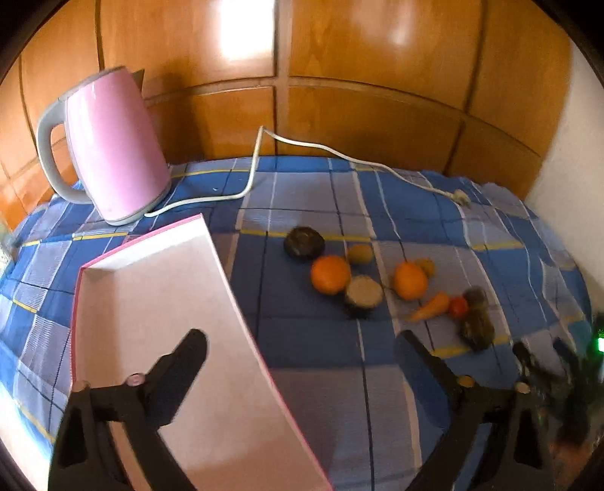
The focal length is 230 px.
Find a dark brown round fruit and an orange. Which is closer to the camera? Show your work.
Dark brown round fruit: at (305, 244), depth ≈ 24.3 cm
Orange: at (330, 271), depth ≈ 20.9 cm
Comparison: 20.9 < 24.3
Answer: orange
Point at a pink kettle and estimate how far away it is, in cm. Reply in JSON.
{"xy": [118, 161], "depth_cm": 22.1}
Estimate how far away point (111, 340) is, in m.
0.170
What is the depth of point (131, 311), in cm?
19.4
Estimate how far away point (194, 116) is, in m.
0.346
